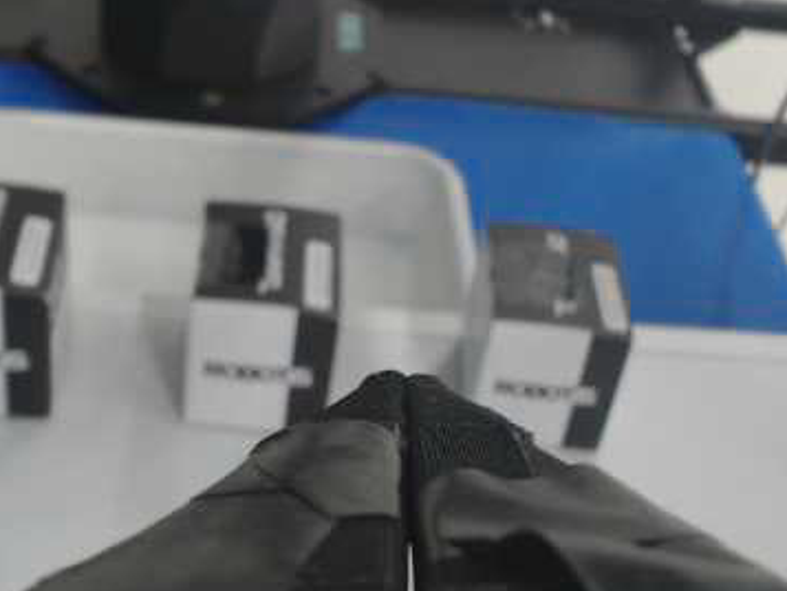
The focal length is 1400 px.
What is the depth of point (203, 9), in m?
0.732
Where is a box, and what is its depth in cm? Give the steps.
Pixel: (547, 338)
Edges: (491, 335), (630, 340)
Span in pixels = sqrt((630 - 491)**2 + (340 - 335)**2) = 139 px
Real span ~ 4.6 cm
Depth = focal length * real span / span in pixels = 1400 * 4.6 / 139 = 46.3 cm
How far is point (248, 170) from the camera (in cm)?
67.7
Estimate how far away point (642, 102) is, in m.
0.840
